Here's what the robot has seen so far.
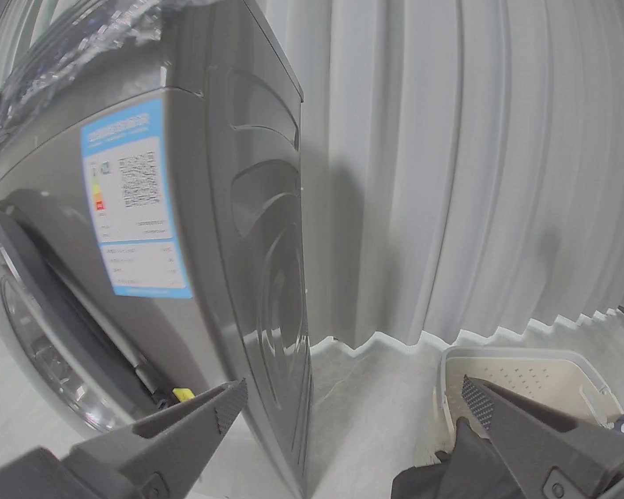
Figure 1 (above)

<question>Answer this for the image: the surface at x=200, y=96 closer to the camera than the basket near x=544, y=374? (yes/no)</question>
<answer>yes</answer>
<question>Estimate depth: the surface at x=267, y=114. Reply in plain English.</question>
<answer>Roughly 232 millimeters.</answer>
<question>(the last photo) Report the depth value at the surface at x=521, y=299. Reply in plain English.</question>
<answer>I'd estimate 735 millimeters.</answer>
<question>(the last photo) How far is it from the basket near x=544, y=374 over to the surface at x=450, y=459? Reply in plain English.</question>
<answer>I'd say 380 millimeters.</answer>
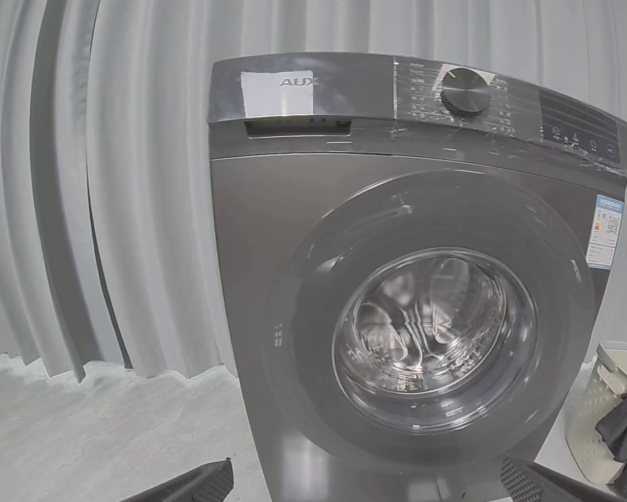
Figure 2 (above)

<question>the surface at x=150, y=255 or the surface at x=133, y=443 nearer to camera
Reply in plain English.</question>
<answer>The surface at x=133, y=443 is closest.</answer>
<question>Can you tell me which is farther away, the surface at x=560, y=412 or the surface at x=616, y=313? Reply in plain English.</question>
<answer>The surface at x=616, y=313 is further away.</answer>
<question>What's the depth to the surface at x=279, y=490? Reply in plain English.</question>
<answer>Its depth is about 457 millimeters.</answer>
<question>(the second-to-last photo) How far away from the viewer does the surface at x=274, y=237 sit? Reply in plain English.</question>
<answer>Estimated at 286 millimeters.</answer>
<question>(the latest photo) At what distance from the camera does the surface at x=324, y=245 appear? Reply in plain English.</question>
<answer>Depth: 323 millimeters.</answer>
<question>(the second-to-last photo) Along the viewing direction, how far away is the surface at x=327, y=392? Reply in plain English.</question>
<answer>It's about 676 millimeters away.</answer>
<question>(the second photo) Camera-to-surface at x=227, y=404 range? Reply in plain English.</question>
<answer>It's roughly 896 millimeters from the lens.</answer>
